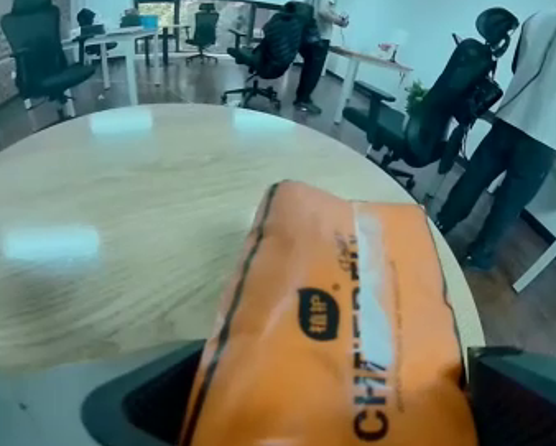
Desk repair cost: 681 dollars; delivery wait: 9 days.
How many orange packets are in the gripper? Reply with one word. One
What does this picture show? A gripper holds an orange packet over a round wooden table in an office with black chairs, desks and people standing in the background.
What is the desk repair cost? The desk repair cost is 681 dollars.
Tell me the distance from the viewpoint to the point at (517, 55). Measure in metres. 0.64 metres
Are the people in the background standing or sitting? They are standing.
